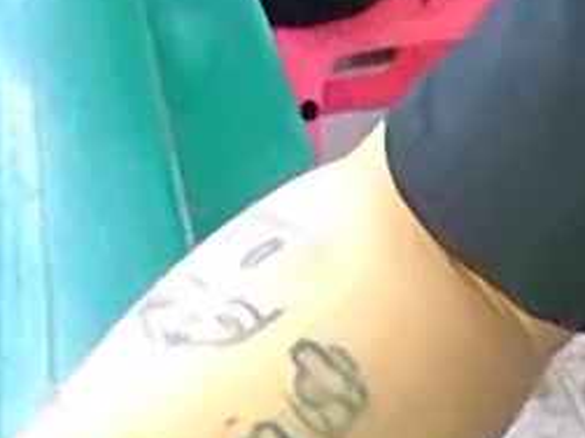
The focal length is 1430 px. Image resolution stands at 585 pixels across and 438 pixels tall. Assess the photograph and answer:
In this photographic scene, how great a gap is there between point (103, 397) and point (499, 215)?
0.106 metres

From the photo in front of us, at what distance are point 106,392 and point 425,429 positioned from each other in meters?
0.080

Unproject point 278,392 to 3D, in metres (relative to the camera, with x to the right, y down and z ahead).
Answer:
(-0.003, 0.041, 0.335)

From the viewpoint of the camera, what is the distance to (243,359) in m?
0.338

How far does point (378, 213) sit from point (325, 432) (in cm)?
6.2

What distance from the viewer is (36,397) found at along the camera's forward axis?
0.473 m

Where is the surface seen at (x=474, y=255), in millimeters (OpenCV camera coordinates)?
(45, 9, 361)

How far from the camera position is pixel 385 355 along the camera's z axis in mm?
348

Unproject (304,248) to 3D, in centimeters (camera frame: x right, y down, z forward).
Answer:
(0.3, 0.7, 36.0)

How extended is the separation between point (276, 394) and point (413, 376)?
3.7cm

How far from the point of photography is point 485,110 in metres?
0.346

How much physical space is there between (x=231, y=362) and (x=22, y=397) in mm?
157

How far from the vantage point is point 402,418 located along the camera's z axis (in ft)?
1.140

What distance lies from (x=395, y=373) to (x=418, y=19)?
1086 mm

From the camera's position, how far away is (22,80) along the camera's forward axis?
636 millimetres

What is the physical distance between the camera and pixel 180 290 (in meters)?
0.354

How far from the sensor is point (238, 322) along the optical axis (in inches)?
13.48

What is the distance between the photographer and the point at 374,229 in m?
0.365
